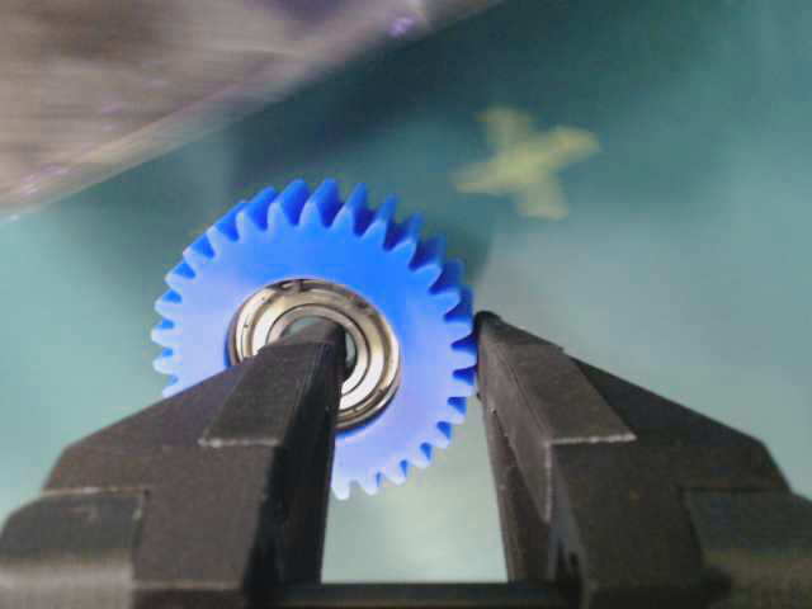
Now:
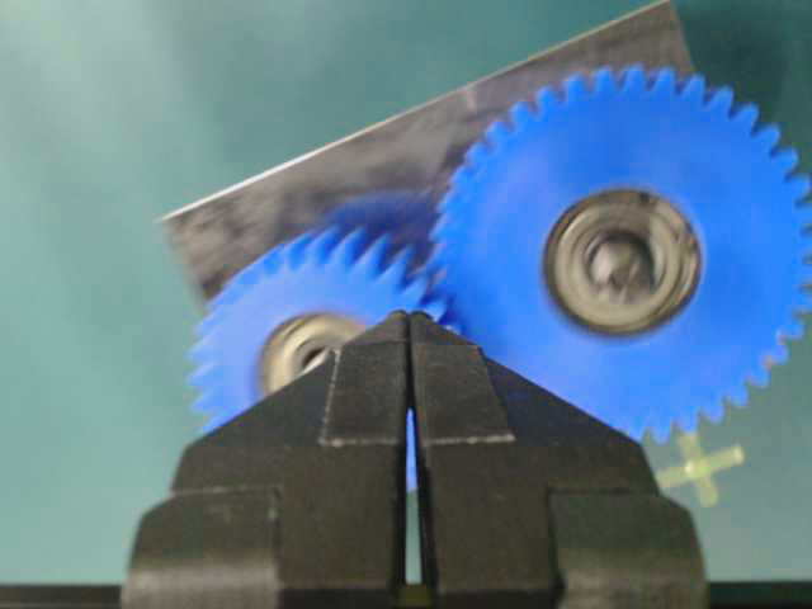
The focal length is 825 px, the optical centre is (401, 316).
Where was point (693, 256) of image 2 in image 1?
out of view
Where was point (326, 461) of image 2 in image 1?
on the gripper
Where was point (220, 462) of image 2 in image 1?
on the gripper
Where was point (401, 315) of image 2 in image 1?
moved
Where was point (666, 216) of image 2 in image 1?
out of view
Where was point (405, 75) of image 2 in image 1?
out of view
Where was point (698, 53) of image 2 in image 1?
out of view
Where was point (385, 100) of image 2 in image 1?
out of view
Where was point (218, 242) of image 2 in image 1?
out of view
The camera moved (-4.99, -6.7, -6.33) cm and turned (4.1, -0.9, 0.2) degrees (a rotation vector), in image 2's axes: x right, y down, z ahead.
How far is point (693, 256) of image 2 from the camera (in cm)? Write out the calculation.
Match in image 1: out of view, so can't triangulate
Depth by eye: about 17.6 cm
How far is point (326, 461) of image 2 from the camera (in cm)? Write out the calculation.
Match in image 1: it moves with the camera, so can't triangulate
Depth by eye: about 8.8 cm
